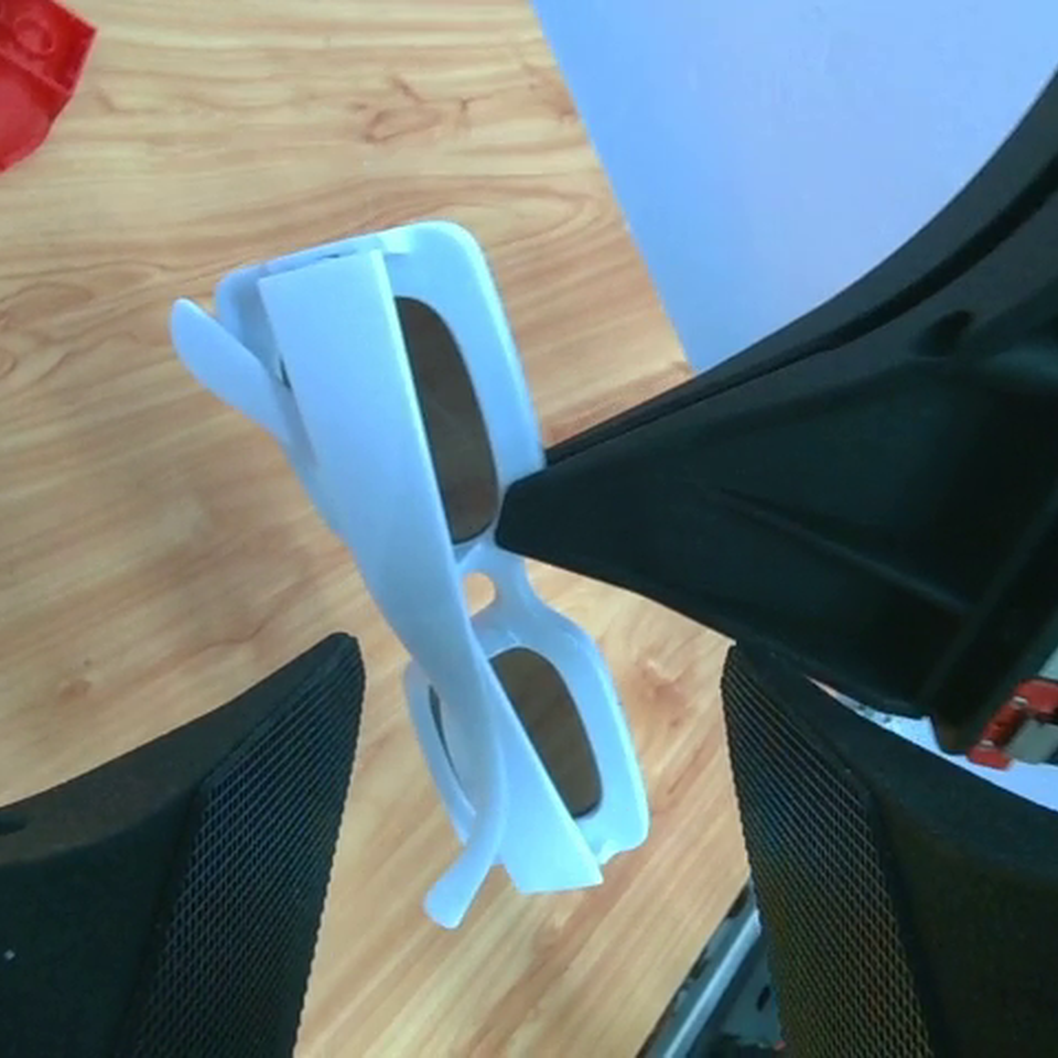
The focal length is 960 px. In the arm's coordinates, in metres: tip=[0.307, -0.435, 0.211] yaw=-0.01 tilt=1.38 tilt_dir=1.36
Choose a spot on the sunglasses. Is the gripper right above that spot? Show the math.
Sunglasses: at (439, 532)
Where the gripper would land: (466, 676)
Gap right in the image: about -0.017 m
Gap up in the image: about 0.017 m
Image right, in the arm's axes = (cos(yaw), sin(yaw)) = (cos(-0.01), sin(-0.01)) = (1.000, -0.010)
Image up, in the arm's axes = (-sin(yaw), cos(yaw)) = (0.010, 1.000)
Move = gap right * image right + gap up * image up = -0.017 * (1.000, -0.010) + 0.017 * (0.010, 1.000) = (-0.017, 0.017) m
Goal = tip + move = (0.307, -0.435) + (-0.017, 0.017) = (0.290, -0.418) m
Distance to move = sqrt((-0.017)^2 + 0.017^2) = 0.024 m
Lined up (within 0.02 m)? 0.024 >= 0.02, so no
